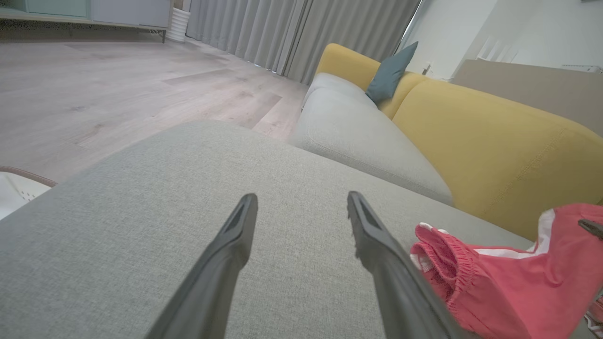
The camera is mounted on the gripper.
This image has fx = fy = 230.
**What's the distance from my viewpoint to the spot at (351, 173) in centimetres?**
approx. 48.9 centimeters

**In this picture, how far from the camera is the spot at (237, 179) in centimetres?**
approx. 32.6 centimeters

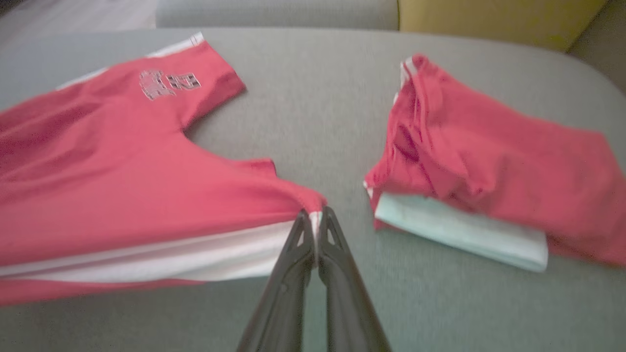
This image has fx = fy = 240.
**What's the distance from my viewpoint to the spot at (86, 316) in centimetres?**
approx. 18.5 centimeters

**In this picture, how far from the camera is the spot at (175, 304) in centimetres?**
approx. 18.4 centimeters

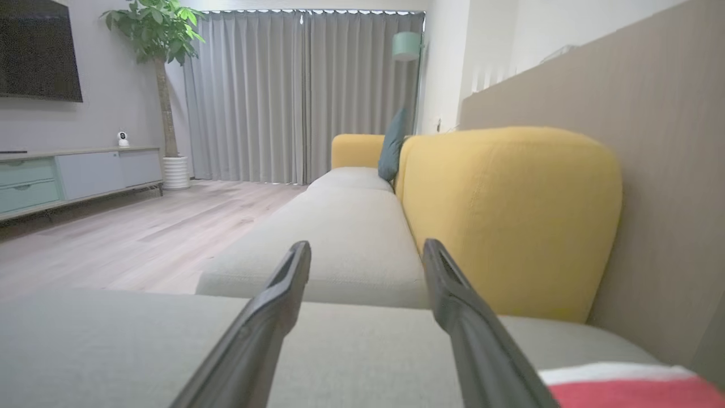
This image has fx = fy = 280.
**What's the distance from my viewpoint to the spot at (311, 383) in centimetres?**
approx. 30.2 centimeters

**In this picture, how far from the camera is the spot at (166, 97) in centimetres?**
approx. 299.9 centimeters

